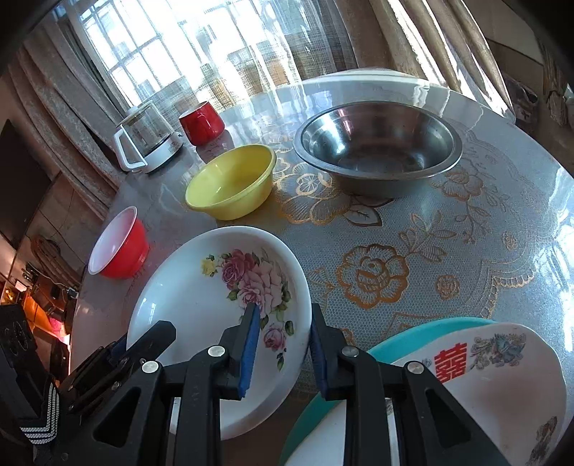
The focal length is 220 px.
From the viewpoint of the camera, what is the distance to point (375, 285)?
155mm

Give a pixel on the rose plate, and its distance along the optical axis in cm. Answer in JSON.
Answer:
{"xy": [193, 296], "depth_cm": 17.6}

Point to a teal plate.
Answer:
(413, 340)

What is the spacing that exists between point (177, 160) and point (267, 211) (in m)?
0.353

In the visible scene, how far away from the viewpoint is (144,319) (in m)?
0.151

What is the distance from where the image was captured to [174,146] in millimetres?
456

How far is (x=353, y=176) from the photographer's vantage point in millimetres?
150

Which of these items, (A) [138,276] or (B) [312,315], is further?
(A) [138,276]

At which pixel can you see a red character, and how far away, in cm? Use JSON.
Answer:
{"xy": [451, 362], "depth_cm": 7.7}

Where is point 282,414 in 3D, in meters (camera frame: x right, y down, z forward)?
(0.000, 0.113, 0.121)

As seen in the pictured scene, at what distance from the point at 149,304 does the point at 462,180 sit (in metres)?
0.342

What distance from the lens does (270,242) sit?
14.0cm

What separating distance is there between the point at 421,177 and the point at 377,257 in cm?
7.3

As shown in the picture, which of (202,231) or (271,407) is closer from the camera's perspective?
(271,407)

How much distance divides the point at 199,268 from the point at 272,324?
0.087 m

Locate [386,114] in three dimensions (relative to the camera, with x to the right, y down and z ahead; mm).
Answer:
(123, -160, 203)

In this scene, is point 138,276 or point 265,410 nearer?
point 265,410

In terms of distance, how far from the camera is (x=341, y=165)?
237 mm

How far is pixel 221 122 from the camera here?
43.0cm

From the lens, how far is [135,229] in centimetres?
23.9
